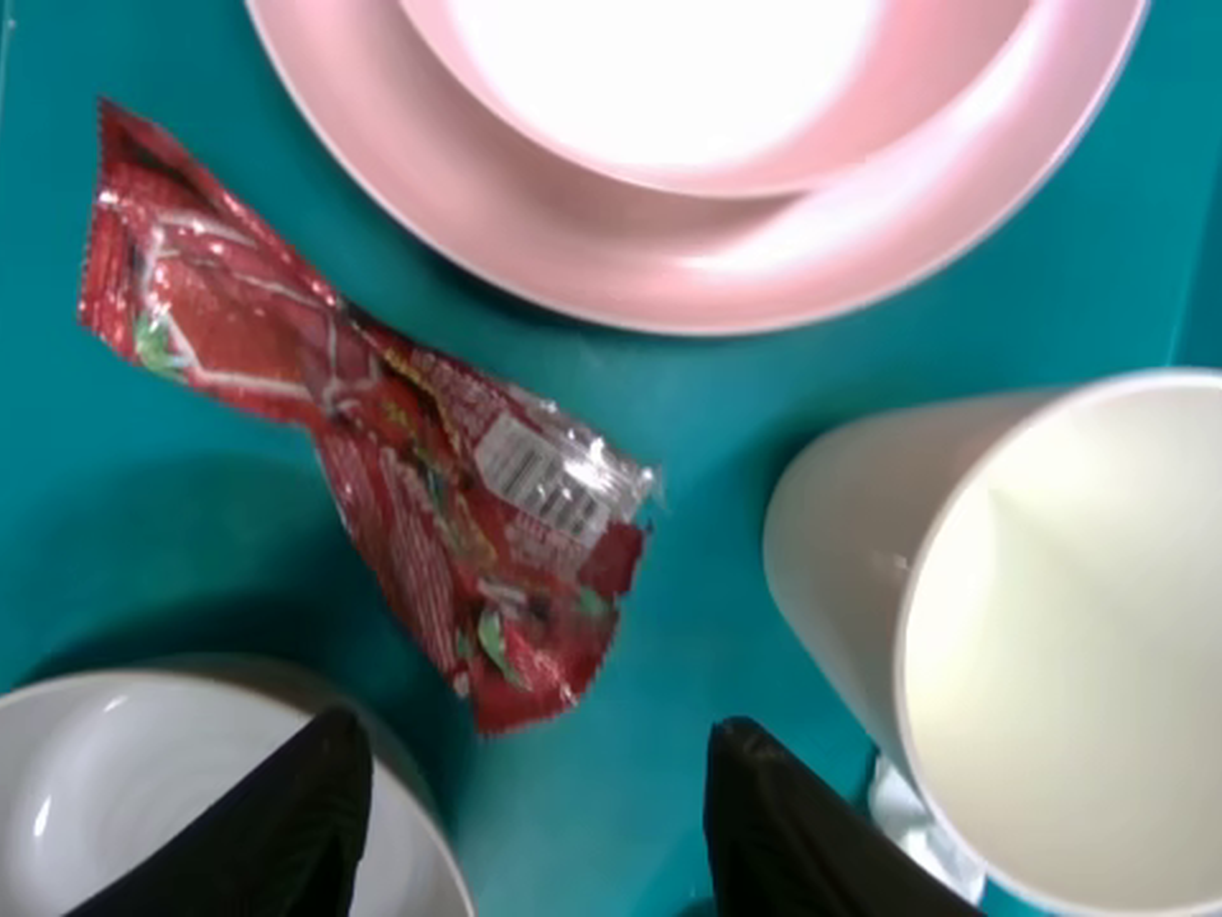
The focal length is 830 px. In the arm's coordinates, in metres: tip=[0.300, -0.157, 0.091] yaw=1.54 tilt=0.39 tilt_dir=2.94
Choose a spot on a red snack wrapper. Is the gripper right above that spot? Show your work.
Red snack wrapper: at (492, 497)
Spot straight below the gripper: (520, 656)
Gap right in the picture ≈ -0.005 m
Gap up in the picture ≈ 0.021 m
Picture right, in the arm's axes = (cos(yaw), sin(yaw)) = (cos(1.54), sin(1.54)) = (0.031, 1.000)
Picture up, in the arm's axes = (-sin(yaw), cos(yaw)) = (-1.000, 0.031)
Move = gap right × picture right + gap up × picture up = -0.005 × (0.031, 1.000) + 0.021 × (-1.000, 0.031) = (-0.021, -0.004) m
New position = tip + move = (0.300, -0.157) + (-0.021, -0.004) = (0.279, -0.161) m
Length of the move = √((-0.021)² + (-0.004)²) = 0.021 m
Lined up (within 0.02 m)? 0.021 ≥ 0.02, so no
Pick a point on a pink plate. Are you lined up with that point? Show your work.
Pink plate: at (637, 258)
Spot straight below the gripper: (520, 656)
Gap right in the picture ≈ 0.026 m
Gap up in the picture ≈ 0.071 m
Picture right, in the arm's axes = (cos(yaw), sin(yaw)) = (cos(1.54), sin(1.54)) = (0.031, 1.000)
Picture up, in the arm's axes = (-sin(yaw), cos(yaw)) = (-1.000, 0.031)
Move = gap right × picture right + gap up × picture up = 0.026 × (0.031, 1.000) + 0.071 × (-1.000, 0.031) = (-0.070, 0.028) m
New position = tip + move = (0.300, -0.157) + (-0.070, 0.028) = (0.230, -0.129) m
Length of the move = √((-0.070)² + 0.028²) = 0.075 m
Lined up (within 0.02 m)? 0.075 ≥ 0.02, so no
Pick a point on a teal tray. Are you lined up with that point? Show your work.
Teal tray: at (128, 538)
Spot straight below the gripper: (520, 656)
Gap right in the picture ≈ -0.085 m
Gap up in the picture ≈ 0.008 m
Picture right, in the arm's axes = (cos(yaw), sin(yaw)) = (cos(1.54), sin(1.54)) = (0.031, 1.000)
Picture up, in the arm's axes = (-sin(yaw), cos(yaw)) = (-1.000, 0.031)
Move = gap right × picture right + gap up × picture up = -0.085 × (0.031, 1.000) + 0.008 × (-1.000, 0.031) = (-0.011, -0.085) m
New position = tip + move = (0.300, -0.157) + (-0.011, -0.085) = (0.289, -0.242) m
Length of the move = √((-0.011)² + (-0.085)²) = 0.086 m
Lined up (within 0.02 m)? 0.086 ≥ 0.02, so no
